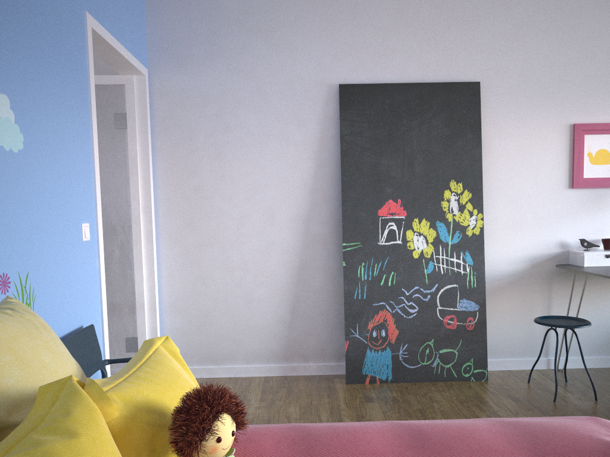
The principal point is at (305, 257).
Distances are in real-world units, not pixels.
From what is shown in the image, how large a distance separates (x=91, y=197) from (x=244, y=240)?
1.30 m

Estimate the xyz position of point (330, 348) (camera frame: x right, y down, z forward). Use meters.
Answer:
(0.18, 0.65, 3.74)

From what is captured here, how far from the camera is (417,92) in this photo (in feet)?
11.7

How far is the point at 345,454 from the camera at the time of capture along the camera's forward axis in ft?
4.95

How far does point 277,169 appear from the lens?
363 cm

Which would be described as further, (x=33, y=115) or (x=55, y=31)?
(x=55, y=31)

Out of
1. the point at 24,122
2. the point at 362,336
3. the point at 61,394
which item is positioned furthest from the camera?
the point at 362,336

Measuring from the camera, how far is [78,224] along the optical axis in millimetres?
2372

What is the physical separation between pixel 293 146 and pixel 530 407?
222 centimetres

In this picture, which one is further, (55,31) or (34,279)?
(55,31)

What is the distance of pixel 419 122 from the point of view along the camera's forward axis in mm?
3558

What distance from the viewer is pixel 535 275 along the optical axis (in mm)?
3721

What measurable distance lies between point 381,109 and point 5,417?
3006mm

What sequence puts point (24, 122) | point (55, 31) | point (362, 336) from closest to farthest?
1. point (24, 122)
2. point (55, 31)
3. point (362, 336)

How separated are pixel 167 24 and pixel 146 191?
113 cm

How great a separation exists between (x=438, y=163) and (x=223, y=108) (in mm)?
1505

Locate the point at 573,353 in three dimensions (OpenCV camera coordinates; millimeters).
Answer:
(1925, 685, 3775)

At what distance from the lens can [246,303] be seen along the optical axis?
3.71 metres

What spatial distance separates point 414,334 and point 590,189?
1.60m

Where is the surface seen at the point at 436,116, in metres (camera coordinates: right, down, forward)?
(0.89, -0.95, 3.56)

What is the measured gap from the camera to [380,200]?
3.55 metres

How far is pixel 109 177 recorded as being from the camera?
3496mm
